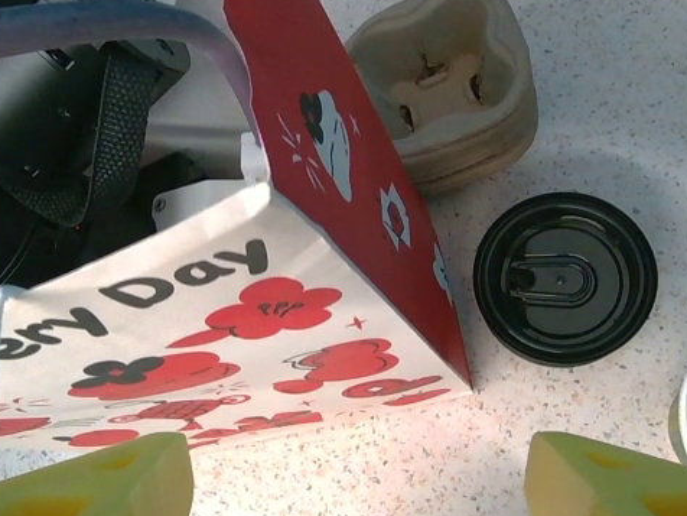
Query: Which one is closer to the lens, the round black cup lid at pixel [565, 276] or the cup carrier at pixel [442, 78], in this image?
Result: The round black cup lid is in front.
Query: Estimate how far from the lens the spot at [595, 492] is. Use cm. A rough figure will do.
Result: It's about 7 cm away.
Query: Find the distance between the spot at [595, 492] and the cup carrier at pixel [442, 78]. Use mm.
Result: Roughly 320 mm.
